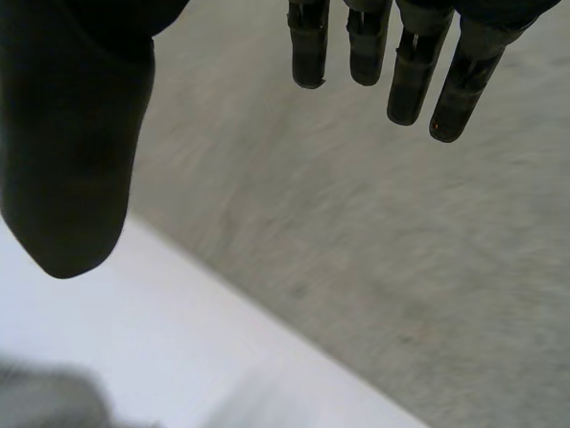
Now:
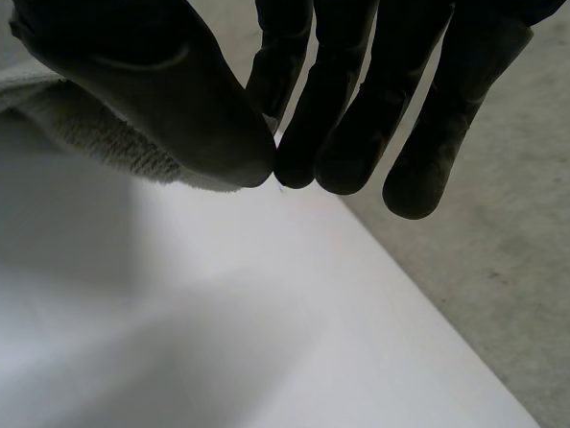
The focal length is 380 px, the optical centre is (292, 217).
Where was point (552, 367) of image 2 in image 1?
[476, 408]
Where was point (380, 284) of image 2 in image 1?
[308, 385]
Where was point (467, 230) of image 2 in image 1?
[372, 306]
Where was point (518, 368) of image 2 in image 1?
[451, 418]
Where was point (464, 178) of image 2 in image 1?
[357, 261]
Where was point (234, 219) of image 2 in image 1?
[146, 388]
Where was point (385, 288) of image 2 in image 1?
[313, 387]
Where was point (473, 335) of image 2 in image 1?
[406, 399]
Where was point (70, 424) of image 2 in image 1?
out of view
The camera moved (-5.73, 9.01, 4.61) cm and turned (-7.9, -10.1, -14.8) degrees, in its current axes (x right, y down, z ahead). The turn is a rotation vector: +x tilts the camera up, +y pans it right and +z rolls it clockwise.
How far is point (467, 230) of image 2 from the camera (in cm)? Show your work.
In image 1: (372, 306)
Lens distortion: small
Corrected for the turn = (372, 306) rotated by (7.9, 10.1, 14.8) degrees = (422, 282)
Disparity in y = 282 - 230 = 52 px
Pixels from centre = 282 - 217 = 65 px
Depth = (focal length * move down - pixels from centre * move ahead) / disparity = (380 * 9.01 - 65 * 4.61) / 52 = (3423.8 - 299.65) / 52 = 3124.15 / 52 = 60.1 cm
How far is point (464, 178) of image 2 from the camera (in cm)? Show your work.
In image 1: (357, 261)
Lens distortion: small
Corrected for the turn = (357, 261) rotated by (7.9, 10.1, 14.8) degrees = (420, 234)
Disparity in y = 234 - 178 = 56 px
Pixels from centre = 234 - 217 = 17 px
Depth = (focal length * move down - pixels from centre * move ahead) / disparity = (380 * 9.01 - 17 * 4.61) / 56 = (3423.8 - 78.37) / 56 = 3345.43 / 56 = 59.7 cm
